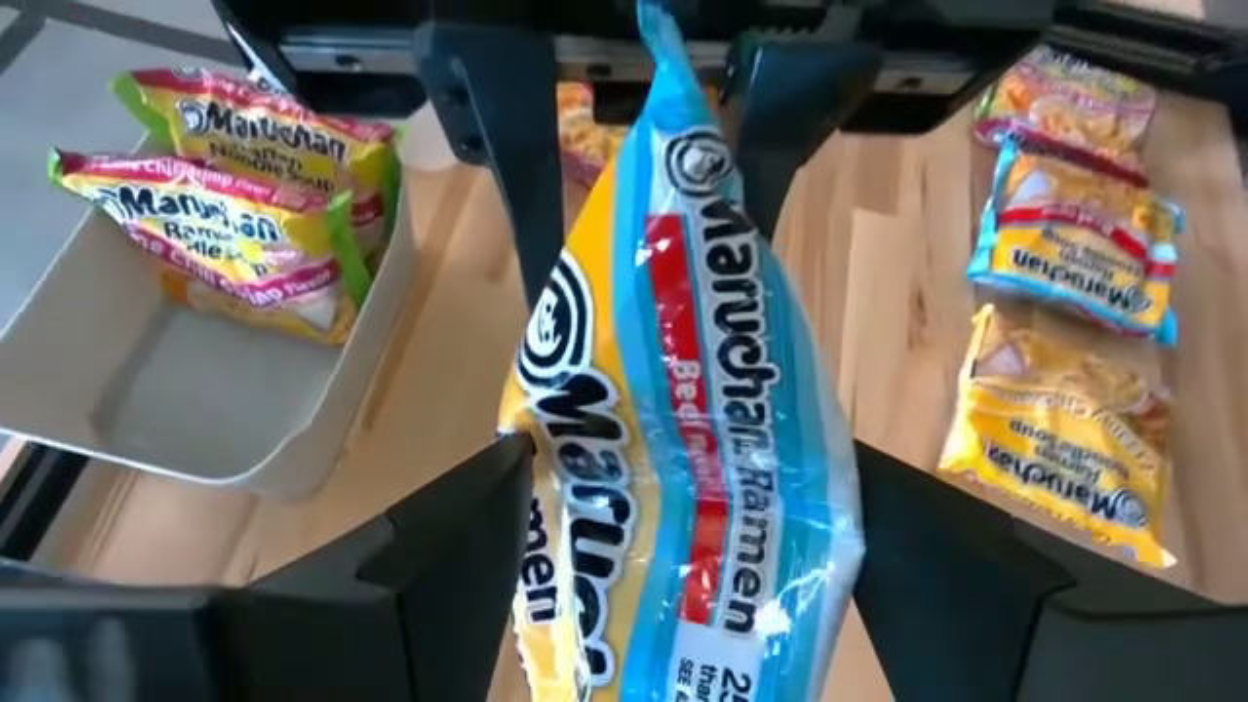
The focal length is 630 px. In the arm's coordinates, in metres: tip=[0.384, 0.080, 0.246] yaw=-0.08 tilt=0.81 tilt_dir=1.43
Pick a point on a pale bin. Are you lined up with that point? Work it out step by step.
Pale bin: at (236, 418)
Going straight down, the gripper lands at: (686, 466)
Gap right in the picture ≈ -0.217 m
Gap up in the picture ≈ 0.095 m
Picture right, in the arm's axes = (cos(yaw), sin(yaw)) = (cos(-0.08), sin(-0.08)) = (0.997, -0.080)
Picture up, in the arm's axes = (-sin(yaw), cos(yaw)) = (0.080, 0.997)
Move = gap right × picture right + gap up × picture up = -0.217 × (0.997, -0.080) + 0.095 × (0.080, 0.997) = (-0.209, 0.112) m
Goal = tip + move = (0.384, 0.080) + (-0.209, 0.112) = (0.175, 0.192) m
Distance to move = √((-0.209)² + 0.112²) = 0.237 m
Lined up (within 0.02 m)? 0.237 ≥ 0.02, so no
